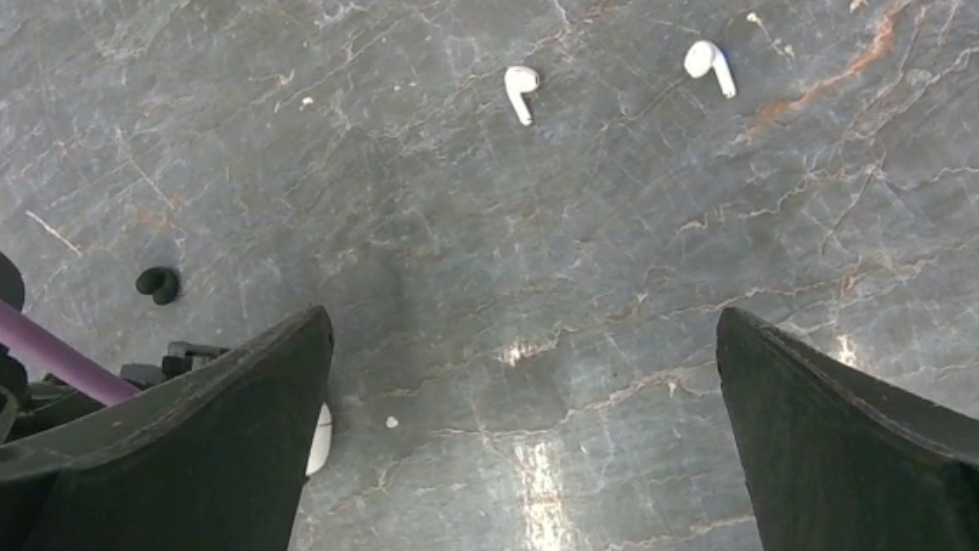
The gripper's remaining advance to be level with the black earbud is 18.0cm.
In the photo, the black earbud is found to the left of the gripper.
